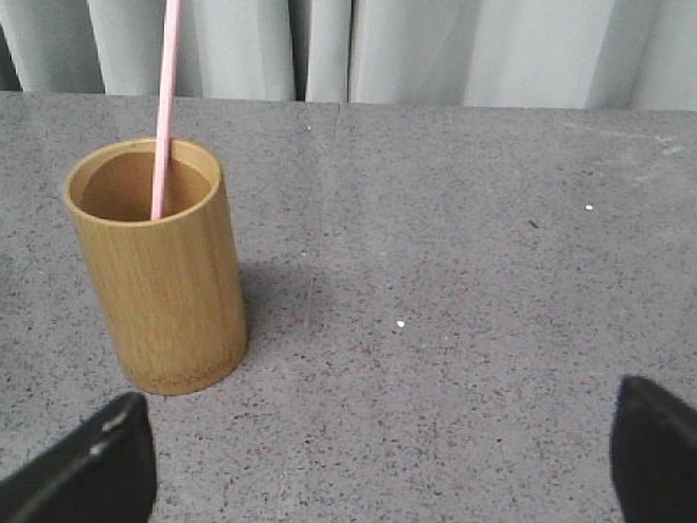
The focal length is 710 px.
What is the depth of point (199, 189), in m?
0.396
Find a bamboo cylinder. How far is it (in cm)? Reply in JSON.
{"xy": [163, 275], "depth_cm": 35.5}
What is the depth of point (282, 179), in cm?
59.6
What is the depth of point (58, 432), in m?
0.398
